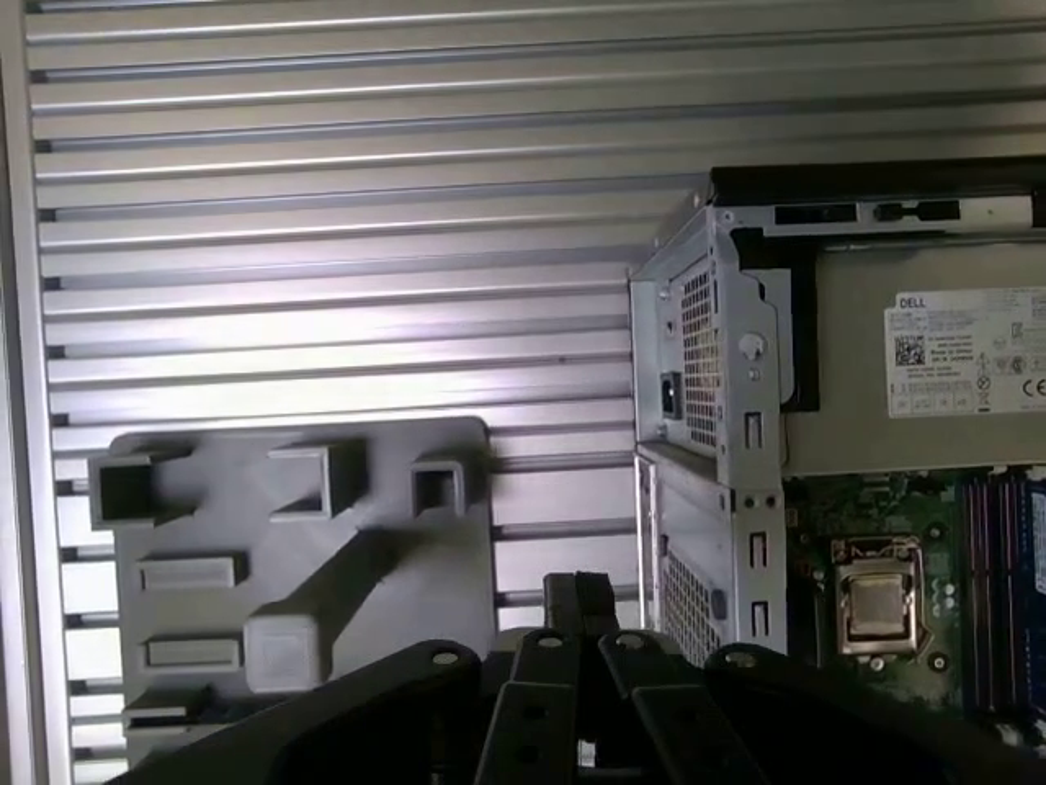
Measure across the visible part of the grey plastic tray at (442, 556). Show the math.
True size: about 21.5 cm
Edge pixels: (119, 600), (491, 580)
Size in the image = sqrt((491 - 119)^2 + (600 - 580)^2) = 373 px
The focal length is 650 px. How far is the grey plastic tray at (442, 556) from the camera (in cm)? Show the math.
Depth = focal length * true size / size in the image = 650 * 21.5 / 373 = 37.5 cm
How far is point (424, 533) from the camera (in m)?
0.370
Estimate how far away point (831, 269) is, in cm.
21.8
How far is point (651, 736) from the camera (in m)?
0.084
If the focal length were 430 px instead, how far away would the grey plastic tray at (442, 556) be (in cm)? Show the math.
Depth = focal length * true size / size in the image = 430 * 21.5 / 373 = 24.8 cm
